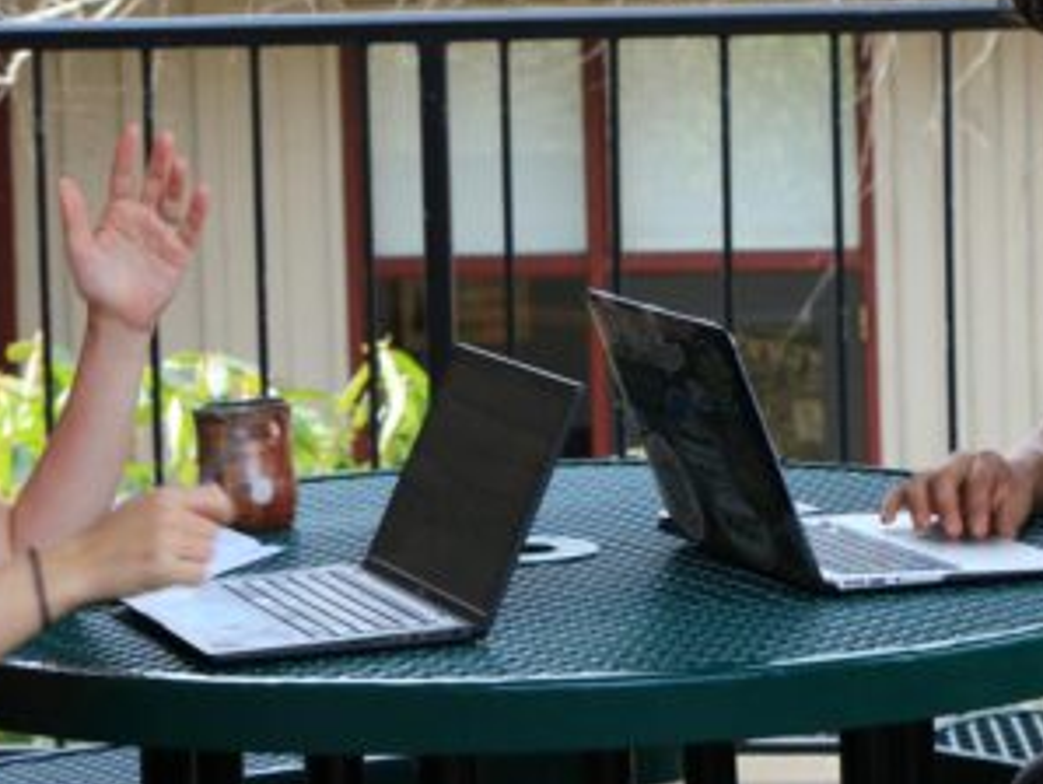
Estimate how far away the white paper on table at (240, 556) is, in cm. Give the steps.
Edge pixels: (212, 550), (284, 550)
Physical span: about 6.3 cm
Apparent span = 284 - 212 = 72 px
Focal length: about 3450 px
Depth = focal length * physical span / apparent span = 3450 * 6.3 / 72 = 301.9 cm
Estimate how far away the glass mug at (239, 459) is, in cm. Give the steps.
Edge pixels: (267, 395), (267, 540)
Physical span: about 13.0 cm
Apparent span = 540 - 395 = 145 px
Depth = focal length * physical span / apparent span = 3450 * 13.0 / 145 = 309.3 cm
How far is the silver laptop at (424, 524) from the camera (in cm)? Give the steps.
Edge pixels: (208, 663), (572, 380)
Physical span: about 36.7 cm
Apparent span = sqrt((572 - 208)^2 + (663 - 380)^2) = 461 px
Depth = focal length * physical span / apparent span = 3450 * 36.7 / 461 = 274.7 cm
